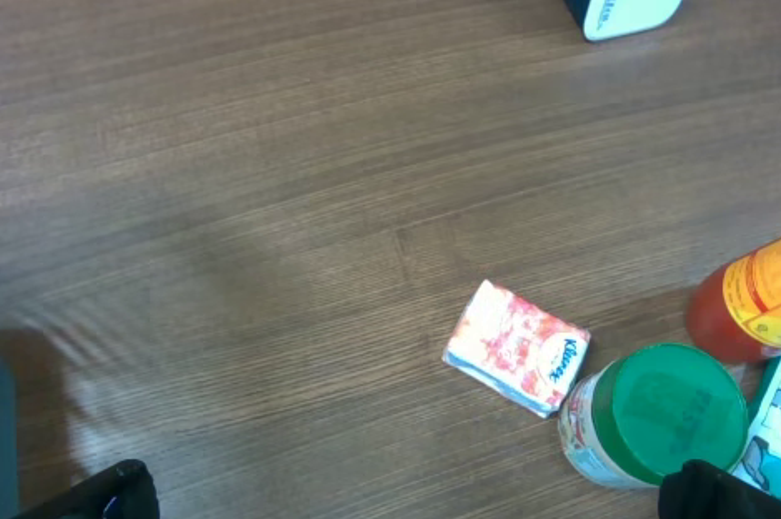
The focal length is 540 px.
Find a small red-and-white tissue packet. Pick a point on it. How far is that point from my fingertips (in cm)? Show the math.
Where the fingertips would meet: at (412, 488), depth ≈ 9.5 cm
Small red-and-white tissue packet: at (513, 346), depth ≈ 31.6 cm
Forward = object depth − fingertip depth = 31.6 − 9.5 = 22.1 cm
Right of the fingertips ≈ 5.7 cm
Down from the fingertips ≈ -0.5 cm
Distance = √(forward² + right² + down²) = √(22.1² + 5.7² + (-0.5)²) = 22.8 cm
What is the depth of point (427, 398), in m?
0.328
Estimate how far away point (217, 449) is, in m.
0.311
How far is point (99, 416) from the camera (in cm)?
31.3
